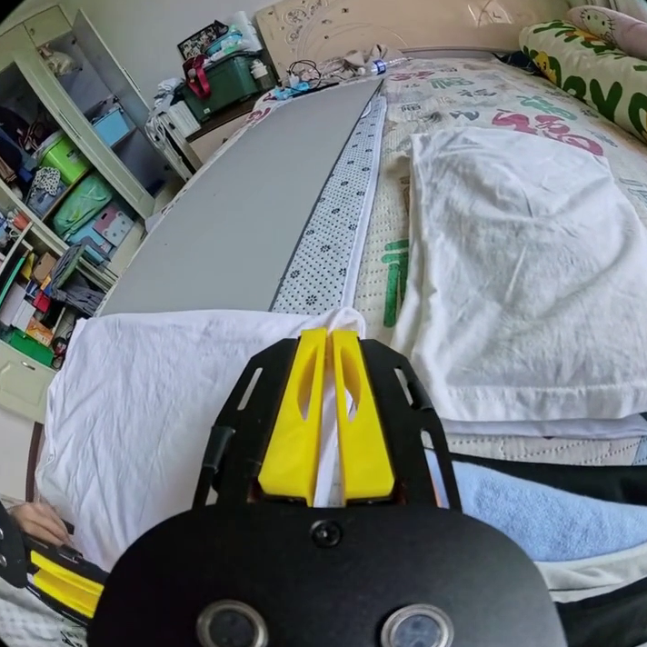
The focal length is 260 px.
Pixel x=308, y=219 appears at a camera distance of 0.344 m.
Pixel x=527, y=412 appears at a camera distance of 0.130 m.
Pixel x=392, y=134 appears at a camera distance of 0.426 m.
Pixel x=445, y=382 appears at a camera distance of 0.164 m.
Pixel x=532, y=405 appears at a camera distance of 0.129 m.
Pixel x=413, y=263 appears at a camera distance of 0.238 m.
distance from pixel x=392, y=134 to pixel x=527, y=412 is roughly 0.525 m
